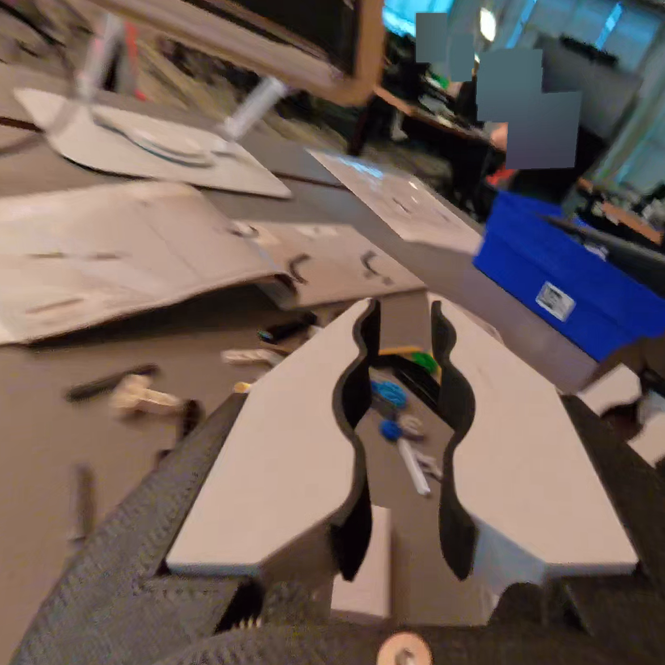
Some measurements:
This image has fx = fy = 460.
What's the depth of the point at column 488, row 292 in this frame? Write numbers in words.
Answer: Five hundred fifty-four millimetres
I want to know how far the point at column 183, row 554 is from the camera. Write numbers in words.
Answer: Sixty-eight millimetres
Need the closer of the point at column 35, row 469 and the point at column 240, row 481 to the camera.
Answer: The point at column 240, row 481
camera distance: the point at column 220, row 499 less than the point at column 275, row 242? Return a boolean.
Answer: True
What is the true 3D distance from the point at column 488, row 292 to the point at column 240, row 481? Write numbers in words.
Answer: Five hundred twenty-nine millimetres
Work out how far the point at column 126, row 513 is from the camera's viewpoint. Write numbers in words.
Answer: Seventy-six millimetres
